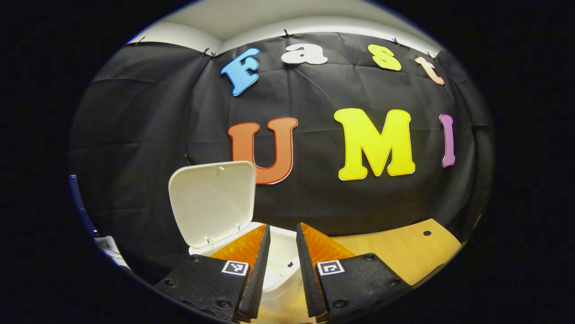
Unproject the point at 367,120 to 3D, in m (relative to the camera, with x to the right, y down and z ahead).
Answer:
(0.297, -0.185, 0.453)

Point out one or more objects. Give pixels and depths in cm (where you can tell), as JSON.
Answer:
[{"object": "lid", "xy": [210, 202], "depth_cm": 21.4}, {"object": "tabletop", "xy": [404, 252]}]

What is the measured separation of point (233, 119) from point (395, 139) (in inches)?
27.03

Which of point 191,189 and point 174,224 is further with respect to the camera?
point 174,224

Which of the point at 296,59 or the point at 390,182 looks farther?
the point at 296,59

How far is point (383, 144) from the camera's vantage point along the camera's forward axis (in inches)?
17.27

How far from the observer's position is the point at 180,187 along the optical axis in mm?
162

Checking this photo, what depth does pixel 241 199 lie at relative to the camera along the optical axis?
0.910 feet

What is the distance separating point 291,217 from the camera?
53.3cm

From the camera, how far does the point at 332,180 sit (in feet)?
1.612

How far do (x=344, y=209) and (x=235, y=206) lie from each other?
1.344 ft

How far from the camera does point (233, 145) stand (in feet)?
1.903

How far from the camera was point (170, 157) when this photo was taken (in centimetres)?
51.6

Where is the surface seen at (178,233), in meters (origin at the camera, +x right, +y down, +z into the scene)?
(-0.543, 0.389, 0.479)

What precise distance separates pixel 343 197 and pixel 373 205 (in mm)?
142

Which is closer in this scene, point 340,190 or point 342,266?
point 342,266

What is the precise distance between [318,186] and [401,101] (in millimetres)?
557

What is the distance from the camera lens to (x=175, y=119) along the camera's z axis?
0.531 metres
